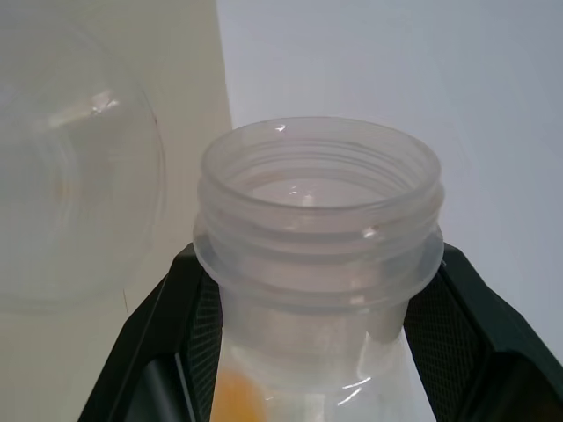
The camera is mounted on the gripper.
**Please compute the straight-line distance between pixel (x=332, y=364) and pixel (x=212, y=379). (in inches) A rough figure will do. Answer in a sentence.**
As the crow flies, pixel (x=332, y=364) to pixel (x=212, y=379) is 1 inch.

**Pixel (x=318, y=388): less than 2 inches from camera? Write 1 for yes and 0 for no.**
0

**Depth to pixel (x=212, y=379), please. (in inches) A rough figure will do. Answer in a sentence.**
In this image, the depth of pixel (x=212, y=379) is roughly 3 inches.

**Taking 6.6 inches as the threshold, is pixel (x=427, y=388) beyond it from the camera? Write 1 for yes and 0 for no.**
0

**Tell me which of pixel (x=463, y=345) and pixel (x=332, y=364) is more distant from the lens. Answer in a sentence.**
Between pixel (x=463, y=345) and pixel (x=332, y=364), the greater distance from the camera belongs to pixel (x=332, y=364).

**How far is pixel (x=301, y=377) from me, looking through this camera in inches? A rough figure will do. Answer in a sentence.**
The camera depth at pixel (x=301, y=377) is 4 inches.

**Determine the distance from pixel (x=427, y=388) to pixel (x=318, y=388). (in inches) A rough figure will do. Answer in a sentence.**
The distance from pixel (x=427, y=388) to pixel (x=318, y=388) is 1 inch.

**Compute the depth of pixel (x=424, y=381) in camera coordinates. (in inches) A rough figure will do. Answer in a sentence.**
The distance between the lens and pixel (x=424, y=381) is 3 inches.

